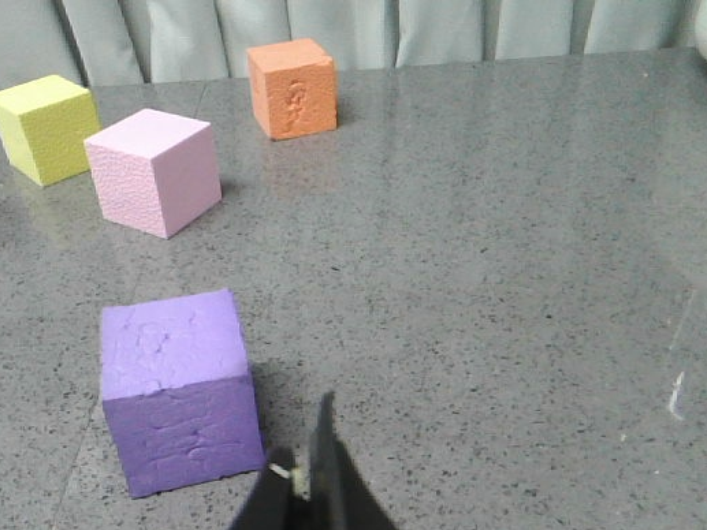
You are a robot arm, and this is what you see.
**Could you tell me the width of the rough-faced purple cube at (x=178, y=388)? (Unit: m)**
0.058m

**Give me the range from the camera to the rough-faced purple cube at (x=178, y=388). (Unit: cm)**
26.0cm

